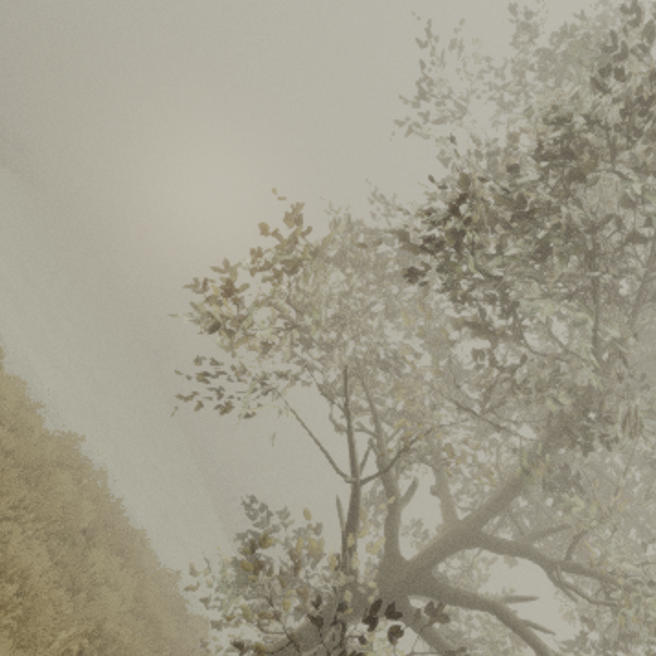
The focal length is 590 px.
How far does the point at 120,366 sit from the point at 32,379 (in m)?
27.6

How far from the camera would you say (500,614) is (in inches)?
304

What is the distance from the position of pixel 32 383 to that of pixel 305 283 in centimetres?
1230

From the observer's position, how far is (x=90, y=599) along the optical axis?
1043 centimetres

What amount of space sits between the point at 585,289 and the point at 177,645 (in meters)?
11.6

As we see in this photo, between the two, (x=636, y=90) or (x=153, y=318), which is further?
(x=153, y=318)

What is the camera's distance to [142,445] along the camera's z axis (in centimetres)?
3132

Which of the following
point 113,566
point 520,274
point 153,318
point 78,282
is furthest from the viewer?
point 153,318

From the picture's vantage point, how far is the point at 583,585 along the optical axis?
11.5 m

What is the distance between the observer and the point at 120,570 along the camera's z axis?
12.7 metres

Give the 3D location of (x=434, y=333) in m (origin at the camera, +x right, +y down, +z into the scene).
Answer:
(2.46, 0.10, 12.95)

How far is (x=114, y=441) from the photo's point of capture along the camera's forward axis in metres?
24.2

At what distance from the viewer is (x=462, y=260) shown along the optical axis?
5530 mm

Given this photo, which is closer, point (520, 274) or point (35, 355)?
point (520, 274)

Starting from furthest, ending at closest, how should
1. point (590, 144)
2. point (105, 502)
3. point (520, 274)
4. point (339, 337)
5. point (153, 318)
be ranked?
1. point (153, 318)
2. point (105, 502)
3. point (339, 337)
4. point (520, 274)
5. point (590, 144)

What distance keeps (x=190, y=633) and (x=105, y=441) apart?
9.70 metres

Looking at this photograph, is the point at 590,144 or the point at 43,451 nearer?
the point at 590,144
